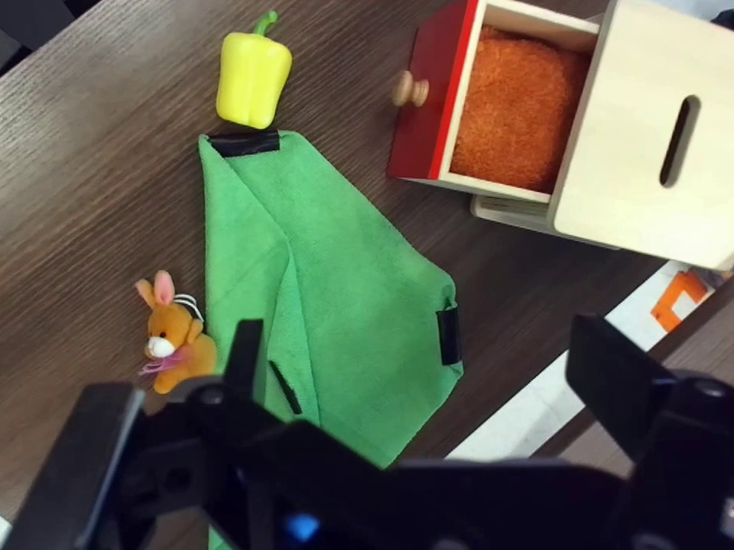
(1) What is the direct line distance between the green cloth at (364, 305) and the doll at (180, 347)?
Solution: Around 141 mm, point to point.
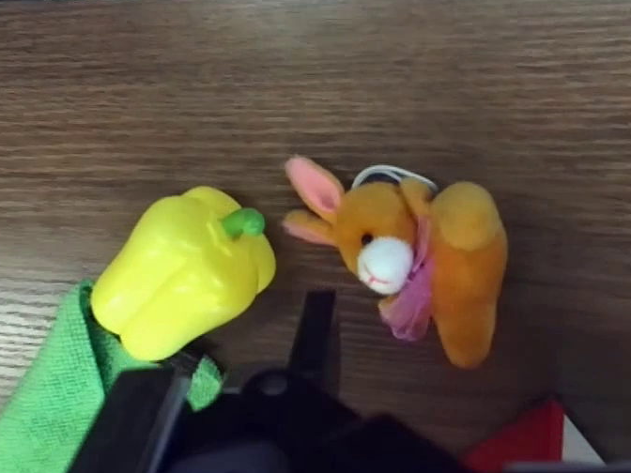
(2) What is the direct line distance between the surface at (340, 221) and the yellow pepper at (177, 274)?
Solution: Around 57 mm, point to point.
